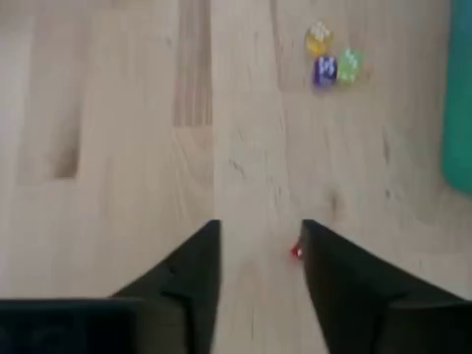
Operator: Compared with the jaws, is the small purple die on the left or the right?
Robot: Right.
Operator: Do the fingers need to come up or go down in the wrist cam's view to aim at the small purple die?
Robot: Up.
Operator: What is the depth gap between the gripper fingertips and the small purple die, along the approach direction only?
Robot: 12.1 centimeters.
